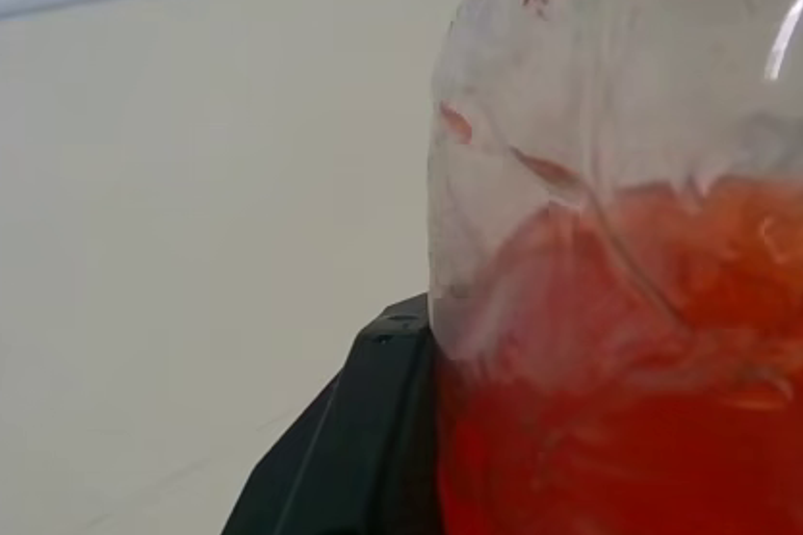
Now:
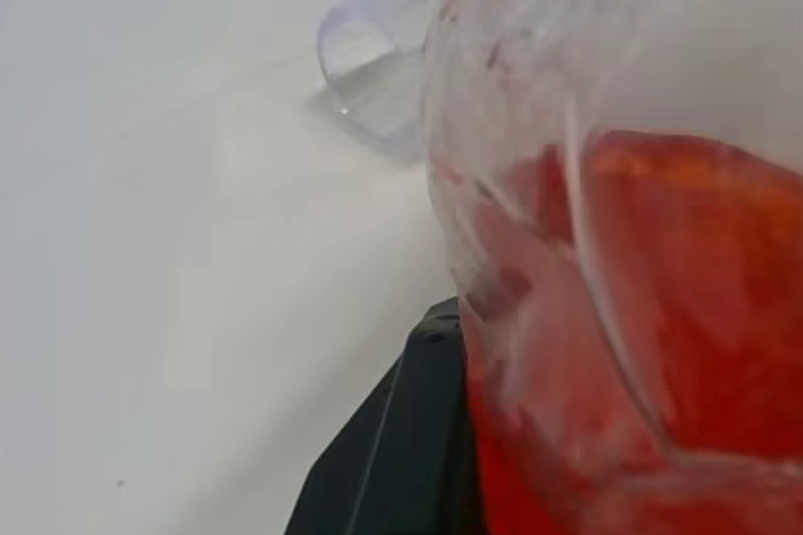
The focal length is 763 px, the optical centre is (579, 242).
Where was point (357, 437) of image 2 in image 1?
on the gripper
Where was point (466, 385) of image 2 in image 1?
on the gripper
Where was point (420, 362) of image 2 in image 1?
on the gripper
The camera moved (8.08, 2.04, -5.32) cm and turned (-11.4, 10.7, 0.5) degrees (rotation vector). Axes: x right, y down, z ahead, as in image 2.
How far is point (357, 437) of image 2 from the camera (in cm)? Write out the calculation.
In image 1: it moves with the camera, so can't triangulate
Depth by eye: about 6.7 cm
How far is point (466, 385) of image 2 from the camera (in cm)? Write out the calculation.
In image 1: it moves with the camera, so can't triangulate
Depth by eye: about 7.1 cm
